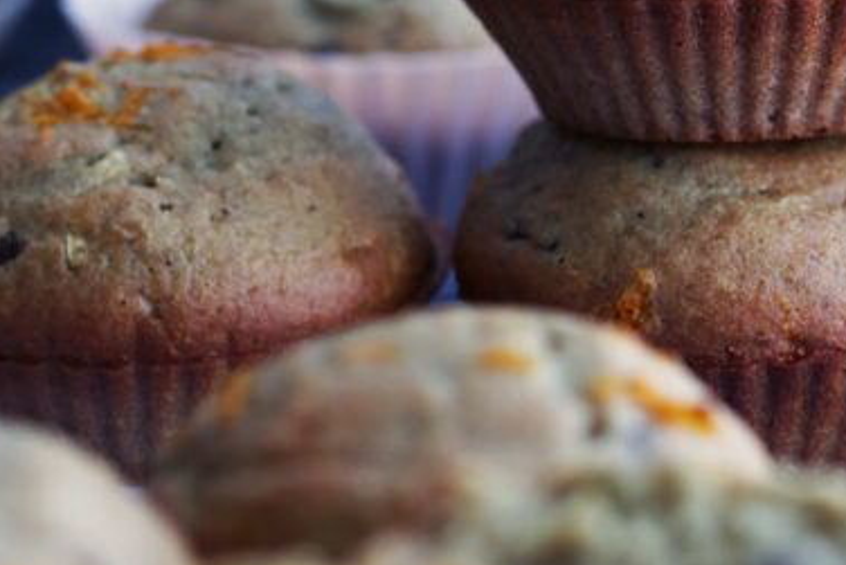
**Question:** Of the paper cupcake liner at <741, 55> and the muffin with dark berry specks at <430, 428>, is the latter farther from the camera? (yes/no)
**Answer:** No

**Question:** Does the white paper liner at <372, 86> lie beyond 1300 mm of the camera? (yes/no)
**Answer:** No

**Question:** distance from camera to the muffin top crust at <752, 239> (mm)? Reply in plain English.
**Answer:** The distance from the camera to the muffin top crust at <752, 239> is 510 mm.

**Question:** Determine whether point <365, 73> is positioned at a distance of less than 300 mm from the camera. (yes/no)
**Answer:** No

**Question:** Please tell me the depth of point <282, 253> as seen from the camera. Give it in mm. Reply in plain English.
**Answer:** As far as I can tell, point <282, 253> is 516 mm from the camera.

